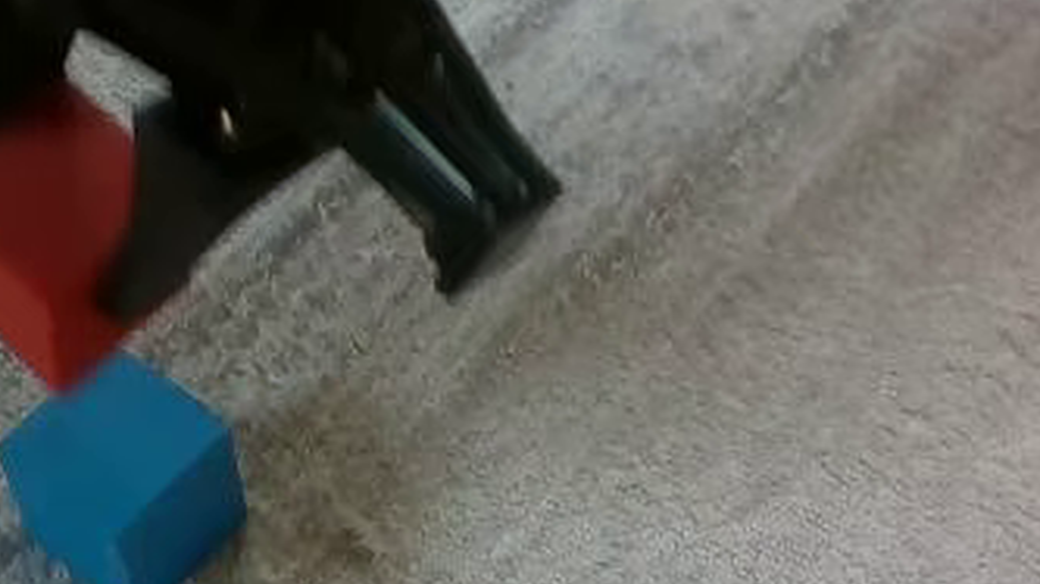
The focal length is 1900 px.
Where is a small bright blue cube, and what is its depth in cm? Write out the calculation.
Location: (126, 470)
Edge pixels: (49, 401), (205, 558)
Apparent span = sqrt((205 - 49)**2 + (558 - 401)**2) = 221 px
Real span ~ 5.3 cm
Distance = focal length * real span / apparent span = 1900 * 5.3 / 221 = 45.6 cm
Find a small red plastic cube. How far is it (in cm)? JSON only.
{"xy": [29, 204], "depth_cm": 35.6}
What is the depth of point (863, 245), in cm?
48.8
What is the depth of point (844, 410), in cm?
46.1
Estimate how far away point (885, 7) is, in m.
0.53
